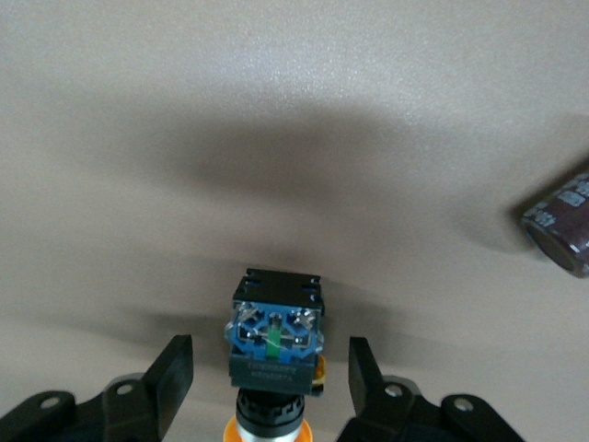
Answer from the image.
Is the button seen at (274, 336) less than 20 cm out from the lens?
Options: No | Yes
Yes
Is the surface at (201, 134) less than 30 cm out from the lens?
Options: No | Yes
Yes
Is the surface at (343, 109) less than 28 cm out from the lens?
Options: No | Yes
Yes
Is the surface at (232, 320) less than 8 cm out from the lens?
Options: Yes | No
No
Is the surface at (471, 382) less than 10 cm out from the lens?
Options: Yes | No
No
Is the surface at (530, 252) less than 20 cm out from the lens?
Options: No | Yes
Yes
